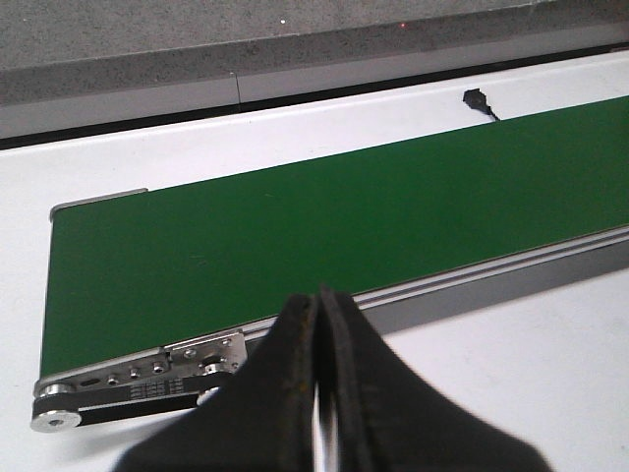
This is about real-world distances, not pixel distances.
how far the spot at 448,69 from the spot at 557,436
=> 46.4 centimetres
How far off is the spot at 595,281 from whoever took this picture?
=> 43.2 centimetres
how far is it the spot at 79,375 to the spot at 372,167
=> 27.6 centimetres
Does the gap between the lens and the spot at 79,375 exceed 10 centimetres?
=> yes
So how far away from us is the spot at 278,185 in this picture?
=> 41.9 centimetres
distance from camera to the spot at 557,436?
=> 34.3 centimetres
